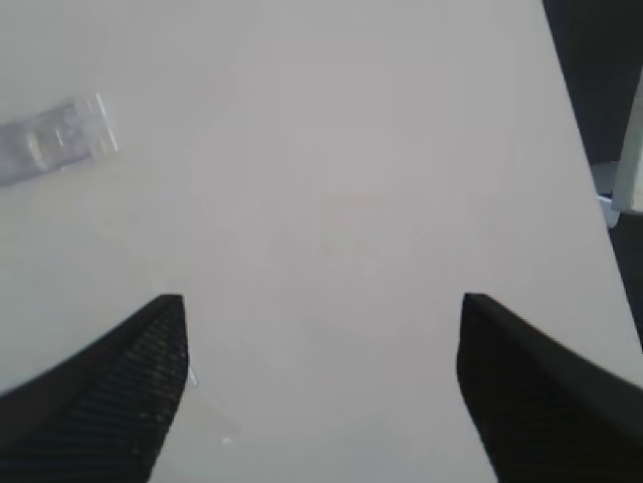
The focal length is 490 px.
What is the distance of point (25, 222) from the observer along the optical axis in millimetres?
291

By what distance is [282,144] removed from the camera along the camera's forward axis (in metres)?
0.298

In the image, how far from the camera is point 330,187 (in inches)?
11.87

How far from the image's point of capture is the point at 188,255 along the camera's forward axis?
298 millimetres

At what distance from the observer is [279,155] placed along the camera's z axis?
0.298m

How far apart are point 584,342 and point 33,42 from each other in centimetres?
38.1

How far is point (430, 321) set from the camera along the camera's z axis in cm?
31.0

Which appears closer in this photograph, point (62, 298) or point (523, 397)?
point (523, 397)

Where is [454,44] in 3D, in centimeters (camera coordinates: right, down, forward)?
(7.9, -11.0, 30.0)

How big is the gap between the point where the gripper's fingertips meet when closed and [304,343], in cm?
19.0

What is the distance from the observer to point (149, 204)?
0.295 meters

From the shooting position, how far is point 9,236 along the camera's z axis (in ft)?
0.955

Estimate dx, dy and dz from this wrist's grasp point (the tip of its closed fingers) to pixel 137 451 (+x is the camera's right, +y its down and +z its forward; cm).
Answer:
(-3.5, 1.8, -2.8)

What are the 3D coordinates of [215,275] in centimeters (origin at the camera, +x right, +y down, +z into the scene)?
(-6.7, 3.0, 30.0)

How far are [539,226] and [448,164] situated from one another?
2.76 inches

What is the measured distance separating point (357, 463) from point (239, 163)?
0.660 ft

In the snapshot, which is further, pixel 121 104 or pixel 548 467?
pixel 121 104

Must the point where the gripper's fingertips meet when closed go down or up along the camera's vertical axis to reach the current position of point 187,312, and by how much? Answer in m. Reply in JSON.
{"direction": "down", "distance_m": 0.028}

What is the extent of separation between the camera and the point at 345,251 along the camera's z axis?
0.304 m

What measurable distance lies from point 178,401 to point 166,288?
193 millimetres

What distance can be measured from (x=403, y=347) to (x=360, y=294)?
4.4 cm

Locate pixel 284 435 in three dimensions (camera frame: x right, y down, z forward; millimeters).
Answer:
(-25, 131, 308)

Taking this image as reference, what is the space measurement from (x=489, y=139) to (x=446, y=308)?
10.9 centimetres

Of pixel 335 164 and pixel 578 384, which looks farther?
pixel 335 164

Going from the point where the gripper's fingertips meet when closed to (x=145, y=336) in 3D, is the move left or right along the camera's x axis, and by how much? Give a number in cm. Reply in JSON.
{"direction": "left", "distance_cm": 3.5}
